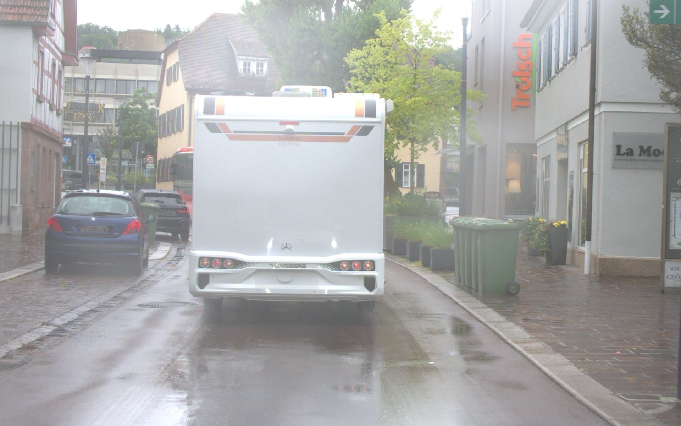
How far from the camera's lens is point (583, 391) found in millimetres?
9307

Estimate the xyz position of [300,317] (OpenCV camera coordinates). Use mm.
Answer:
(-425, 1199, 13543)

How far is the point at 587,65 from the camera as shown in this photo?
81.3ft

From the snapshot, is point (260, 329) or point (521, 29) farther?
point (521, 29)

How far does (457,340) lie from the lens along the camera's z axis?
12653 mm

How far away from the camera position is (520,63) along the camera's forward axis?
38283mm

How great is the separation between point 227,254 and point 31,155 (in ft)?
69.6

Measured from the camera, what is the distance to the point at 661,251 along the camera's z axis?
70.2ft

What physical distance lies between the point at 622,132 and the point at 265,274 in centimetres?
1003

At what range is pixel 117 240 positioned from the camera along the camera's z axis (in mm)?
20932

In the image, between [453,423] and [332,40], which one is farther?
[332,40]

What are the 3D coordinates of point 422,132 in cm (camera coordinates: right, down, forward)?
(206, -184, 2975)

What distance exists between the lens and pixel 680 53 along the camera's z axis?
17.4 meters

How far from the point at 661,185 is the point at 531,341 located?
983 cm

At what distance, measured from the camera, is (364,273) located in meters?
13.5

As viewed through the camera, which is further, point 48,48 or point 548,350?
point 48,48

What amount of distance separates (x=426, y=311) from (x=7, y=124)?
68.2 ft

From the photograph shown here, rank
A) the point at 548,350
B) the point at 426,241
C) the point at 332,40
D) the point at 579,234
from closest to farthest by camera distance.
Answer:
the point at 548,350 < the point at 579,234 < the point at 426,241 < the point at 332,40

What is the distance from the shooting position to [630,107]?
21.4m

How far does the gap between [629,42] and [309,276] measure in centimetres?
1019

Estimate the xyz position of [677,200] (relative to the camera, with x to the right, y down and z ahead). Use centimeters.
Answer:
(511, -13, 1831)

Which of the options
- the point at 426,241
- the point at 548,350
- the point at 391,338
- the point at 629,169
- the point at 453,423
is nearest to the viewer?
the point at 453,423

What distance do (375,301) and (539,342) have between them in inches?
82.3
